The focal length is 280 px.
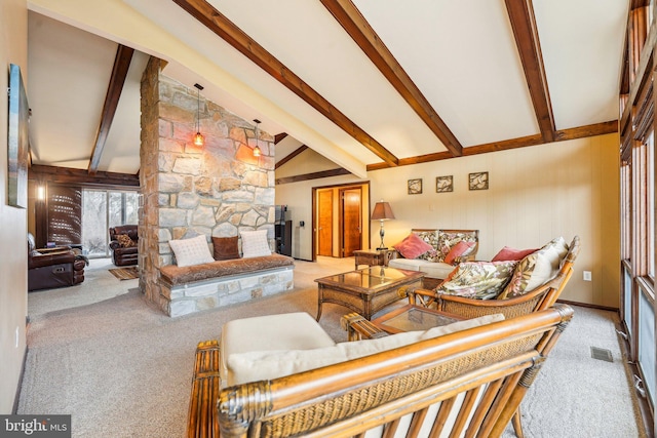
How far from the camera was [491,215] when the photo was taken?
4.26 meters

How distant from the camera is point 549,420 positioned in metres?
1.58

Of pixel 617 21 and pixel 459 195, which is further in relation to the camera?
pixel 459 195

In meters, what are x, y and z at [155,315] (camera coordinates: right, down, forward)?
(-2.01, 1.12, 3.23)

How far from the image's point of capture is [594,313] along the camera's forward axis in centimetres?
329

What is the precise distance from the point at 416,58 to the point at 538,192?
258 cm

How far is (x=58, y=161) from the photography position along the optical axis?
21.4ft

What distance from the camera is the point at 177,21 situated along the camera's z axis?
3029 millimetres

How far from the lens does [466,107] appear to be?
3.55 m

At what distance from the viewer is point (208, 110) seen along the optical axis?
13.4ft

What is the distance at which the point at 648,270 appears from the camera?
211 centimetres

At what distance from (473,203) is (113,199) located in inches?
363

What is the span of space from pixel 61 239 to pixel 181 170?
5968mm

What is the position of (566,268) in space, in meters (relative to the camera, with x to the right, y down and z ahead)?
(1.52, 0.31, 1.78)

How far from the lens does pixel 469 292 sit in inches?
81.0

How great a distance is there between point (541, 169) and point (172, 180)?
4.99m

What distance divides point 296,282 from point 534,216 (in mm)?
3739

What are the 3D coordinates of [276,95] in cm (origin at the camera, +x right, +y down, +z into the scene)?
(-75, -178, 402)

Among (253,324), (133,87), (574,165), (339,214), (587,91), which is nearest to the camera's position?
(253,324)

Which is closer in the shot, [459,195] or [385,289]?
[385,289]

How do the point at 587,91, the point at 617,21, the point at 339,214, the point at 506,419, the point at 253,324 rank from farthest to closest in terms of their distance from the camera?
the point at 339,214
the point at 587,91
the point at 617,21
the point at 253,324
the point at 506,419

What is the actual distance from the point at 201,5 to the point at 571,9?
325 centimetres

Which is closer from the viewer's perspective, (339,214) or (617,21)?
(617,21)
